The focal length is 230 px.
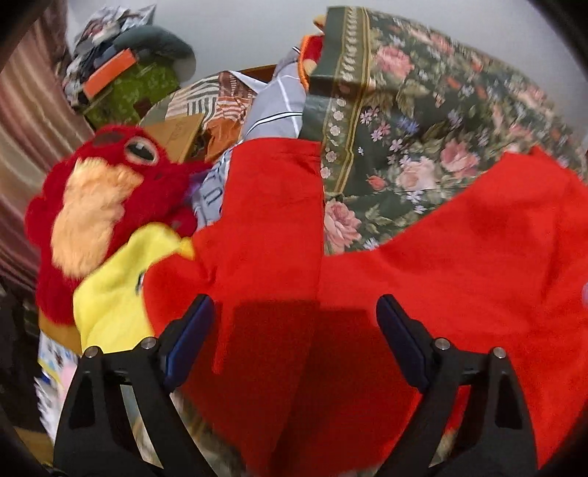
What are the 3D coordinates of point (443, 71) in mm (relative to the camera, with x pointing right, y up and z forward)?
(195, 216, 184)

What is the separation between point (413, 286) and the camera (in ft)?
0.515

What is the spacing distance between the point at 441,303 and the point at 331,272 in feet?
0.302

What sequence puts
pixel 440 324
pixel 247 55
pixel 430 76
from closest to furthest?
pixel 440 324 < pixel 430 76 < pixel 247 55

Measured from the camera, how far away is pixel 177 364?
67 mm

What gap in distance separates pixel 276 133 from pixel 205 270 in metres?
0.148

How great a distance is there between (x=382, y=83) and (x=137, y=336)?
0.313 meters

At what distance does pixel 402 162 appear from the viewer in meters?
0.227

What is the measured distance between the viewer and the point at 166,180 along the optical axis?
229 millimetres

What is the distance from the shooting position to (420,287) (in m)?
0.154

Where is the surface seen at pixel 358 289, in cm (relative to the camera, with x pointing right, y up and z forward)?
(4.9, -4.0, 16.5)

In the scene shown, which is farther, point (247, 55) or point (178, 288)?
point (247, 55)

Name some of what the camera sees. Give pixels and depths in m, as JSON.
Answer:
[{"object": "red plush toy", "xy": [103, 206], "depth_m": 0.180}, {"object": "yellow garment", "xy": [114, 294], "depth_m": 0.156}]

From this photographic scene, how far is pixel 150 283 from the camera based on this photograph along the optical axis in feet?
0.455

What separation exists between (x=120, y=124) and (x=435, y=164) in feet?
4.096

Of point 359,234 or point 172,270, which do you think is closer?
point 172,270

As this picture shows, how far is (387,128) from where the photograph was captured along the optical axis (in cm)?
20.9

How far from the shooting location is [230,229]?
0.174 metres
